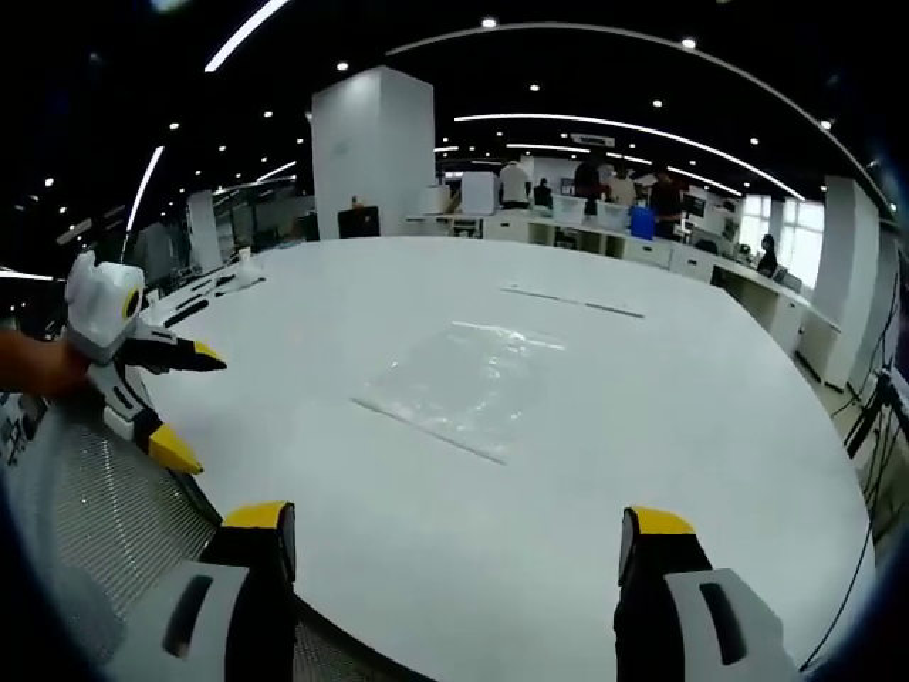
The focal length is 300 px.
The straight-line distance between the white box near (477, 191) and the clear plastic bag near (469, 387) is 240 cm.
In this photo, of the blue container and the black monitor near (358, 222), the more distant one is the black monitor.
